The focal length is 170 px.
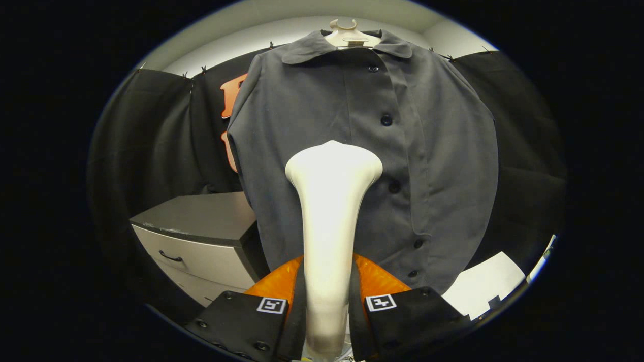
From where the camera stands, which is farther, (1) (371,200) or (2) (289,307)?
(1) (371,200)

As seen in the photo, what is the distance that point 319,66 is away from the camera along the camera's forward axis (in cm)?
20.0

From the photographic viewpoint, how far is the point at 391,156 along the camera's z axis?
20.1 centimetres

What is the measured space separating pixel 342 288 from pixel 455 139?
27.8cm

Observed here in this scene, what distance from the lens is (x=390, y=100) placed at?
19.1cm

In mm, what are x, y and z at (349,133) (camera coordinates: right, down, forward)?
(36, -73, 211)

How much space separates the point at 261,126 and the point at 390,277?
0.803 feet

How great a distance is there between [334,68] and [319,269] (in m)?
0.288

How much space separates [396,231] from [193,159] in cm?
126.5

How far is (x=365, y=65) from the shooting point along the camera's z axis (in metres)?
0.184

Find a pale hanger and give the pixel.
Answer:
(347, 35)

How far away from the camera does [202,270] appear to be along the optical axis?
24.5 centimetres

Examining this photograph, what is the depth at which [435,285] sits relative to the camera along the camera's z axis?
204 millimetres

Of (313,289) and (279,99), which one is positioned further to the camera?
(279,99)

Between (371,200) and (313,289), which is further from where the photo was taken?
(371,200)

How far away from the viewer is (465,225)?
0.657 ft

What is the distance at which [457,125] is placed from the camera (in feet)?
0.626

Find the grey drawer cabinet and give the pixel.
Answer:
(200, 236)

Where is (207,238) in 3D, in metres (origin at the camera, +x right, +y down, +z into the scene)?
(-0.195, 0.110, 0.217)

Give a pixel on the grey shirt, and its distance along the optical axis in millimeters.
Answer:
(312, 109), 213 millimeters
